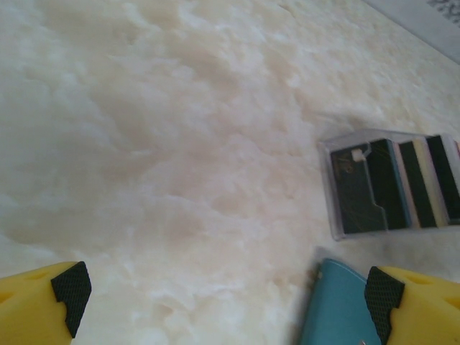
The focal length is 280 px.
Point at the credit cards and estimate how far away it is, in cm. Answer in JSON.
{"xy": [413, 180], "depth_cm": 26.7}
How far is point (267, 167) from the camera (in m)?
0.259
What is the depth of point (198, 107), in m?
0.239
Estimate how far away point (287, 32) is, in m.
0.334
